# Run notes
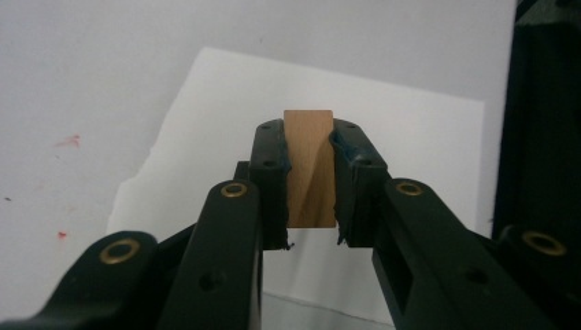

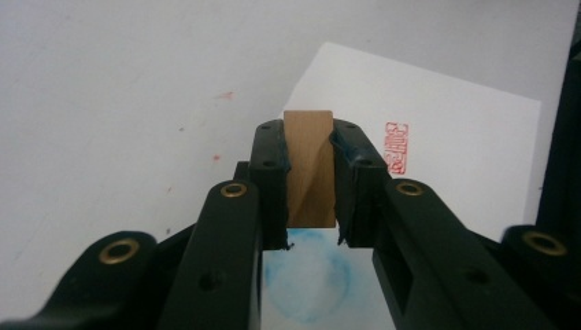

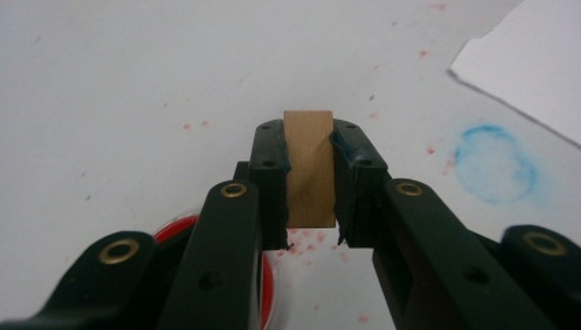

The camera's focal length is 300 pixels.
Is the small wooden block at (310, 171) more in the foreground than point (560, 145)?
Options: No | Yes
Yes
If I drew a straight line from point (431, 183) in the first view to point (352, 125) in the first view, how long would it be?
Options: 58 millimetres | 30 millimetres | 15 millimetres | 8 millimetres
58 millimetres
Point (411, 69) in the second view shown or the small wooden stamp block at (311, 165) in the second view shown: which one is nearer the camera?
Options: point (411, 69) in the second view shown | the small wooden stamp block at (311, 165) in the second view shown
the small wooden stamp block at (311, 165) in the second view shown
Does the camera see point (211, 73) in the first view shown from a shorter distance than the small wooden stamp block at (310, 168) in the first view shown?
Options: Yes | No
No
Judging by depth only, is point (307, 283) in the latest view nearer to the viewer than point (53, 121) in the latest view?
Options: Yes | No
Yes
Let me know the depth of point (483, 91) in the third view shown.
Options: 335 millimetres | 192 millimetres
192 millimetres
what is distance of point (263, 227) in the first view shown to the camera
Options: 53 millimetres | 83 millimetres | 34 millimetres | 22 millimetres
83 millimetres
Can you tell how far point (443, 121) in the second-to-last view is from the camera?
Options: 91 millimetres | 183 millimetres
183 millimetres
